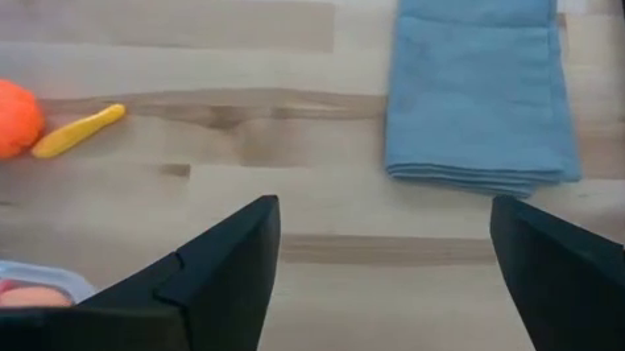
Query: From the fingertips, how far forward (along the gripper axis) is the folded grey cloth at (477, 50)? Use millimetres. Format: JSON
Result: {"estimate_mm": 227}
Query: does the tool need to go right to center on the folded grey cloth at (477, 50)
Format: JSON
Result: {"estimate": true}
